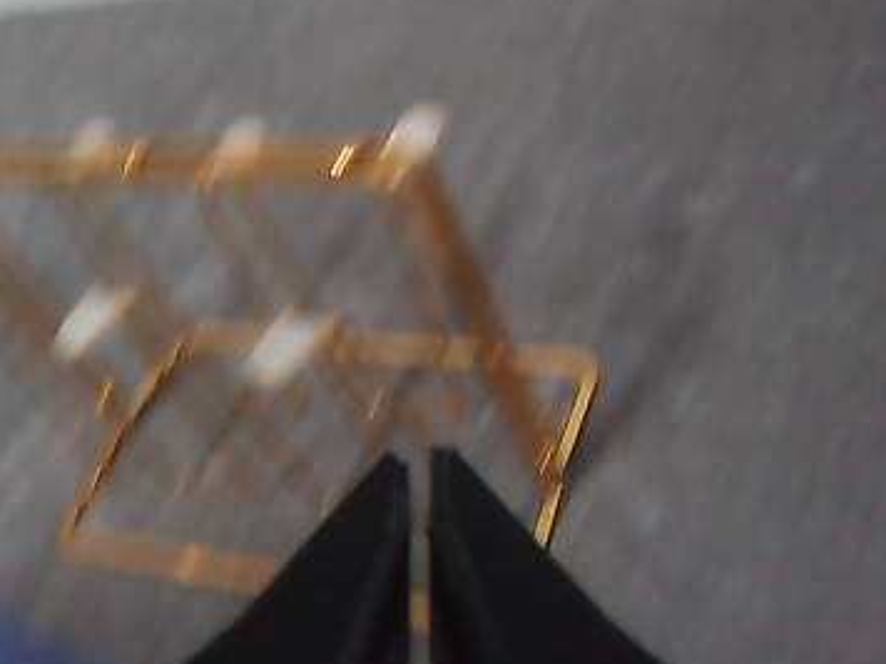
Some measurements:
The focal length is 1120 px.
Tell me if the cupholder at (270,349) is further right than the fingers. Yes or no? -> no
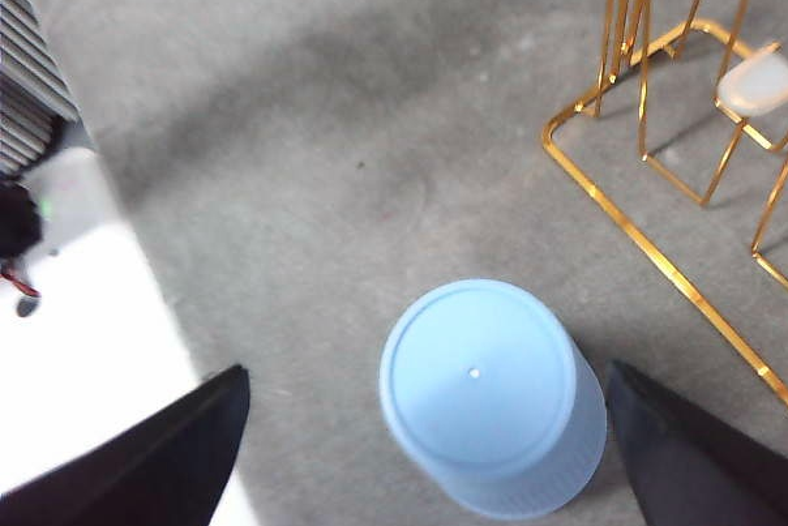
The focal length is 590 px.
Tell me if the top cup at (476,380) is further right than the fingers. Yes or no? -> yes
